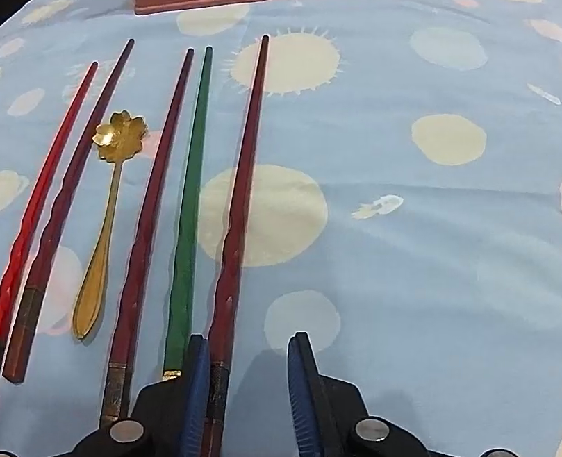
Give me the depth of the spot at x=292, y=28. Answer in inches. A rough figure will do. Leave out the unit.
10
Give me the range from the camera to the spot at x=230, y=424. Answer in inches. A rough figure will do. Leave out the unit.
5
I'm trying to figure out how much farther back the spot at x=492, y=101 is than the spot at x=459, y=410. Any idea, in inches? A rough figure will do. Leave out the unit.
3
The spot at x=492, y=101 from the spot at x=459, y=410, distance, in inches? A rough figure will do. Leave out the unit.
6
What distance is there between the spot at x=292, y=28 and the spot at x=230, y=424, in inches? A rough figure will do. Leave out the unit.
9
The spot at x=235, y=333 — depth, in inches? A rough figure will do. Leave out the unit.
5
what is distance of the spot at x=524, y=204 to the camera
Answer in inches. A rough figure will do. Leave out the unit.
6
